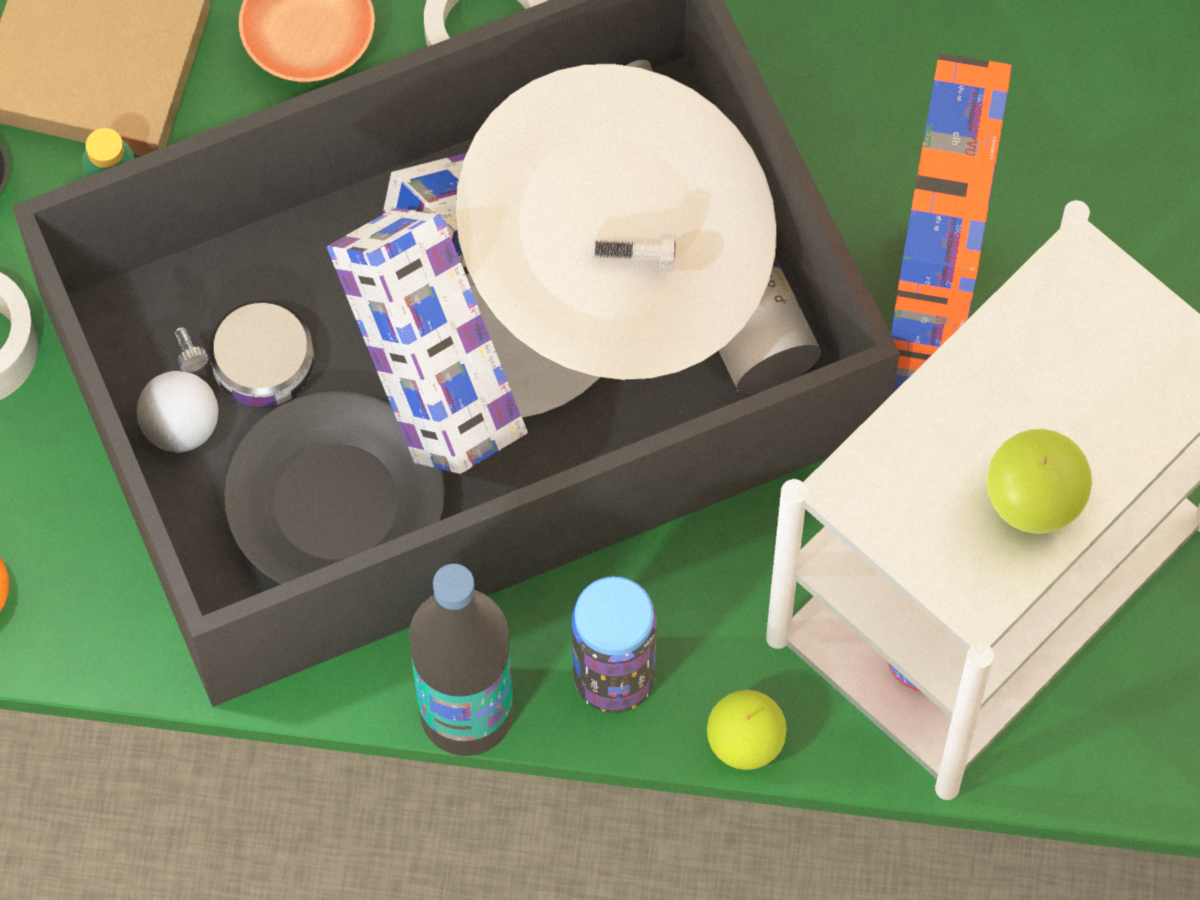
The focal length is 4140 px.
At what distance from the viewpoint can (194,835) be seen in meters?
4.152

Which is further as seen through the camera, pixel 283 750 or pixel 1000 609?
pixel 283 750

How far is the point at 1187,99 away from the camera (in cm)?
354.7

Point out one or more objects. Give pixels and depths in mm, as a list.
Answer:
- jar (614,644): 3201 mm
- bolt (640,250): 3338 mm

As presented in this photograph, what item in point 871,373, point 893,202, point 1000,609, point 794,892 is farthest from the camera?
point 794,892

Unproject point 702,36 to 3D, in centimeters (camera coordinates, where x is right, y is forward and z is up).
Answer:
(8.6, 346.0, 34.6)

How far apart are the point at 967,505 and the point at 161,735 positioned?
1362mm

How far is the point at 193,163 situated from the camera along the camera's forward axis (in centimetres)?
336.0

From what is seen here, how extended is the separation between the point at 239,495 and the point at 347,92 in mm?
341

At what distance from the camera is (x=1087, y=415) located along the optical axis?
308.5 cm

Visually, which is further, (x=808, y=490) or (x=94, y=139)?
(x=94, y=139)

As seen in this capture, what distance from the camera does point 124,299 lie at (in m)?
3.476

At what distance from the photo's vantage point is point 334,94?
3361 mm

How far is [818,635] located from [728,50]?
0.483 m

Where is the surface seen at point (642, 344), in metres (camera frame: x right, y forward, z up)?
(0.034, 3.333, 0.085)

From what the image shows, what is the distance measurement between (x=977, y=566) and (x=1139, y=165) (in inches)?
24.06

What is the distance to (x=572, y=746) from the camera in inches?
131.14

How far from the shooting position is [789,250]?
3.455 meters
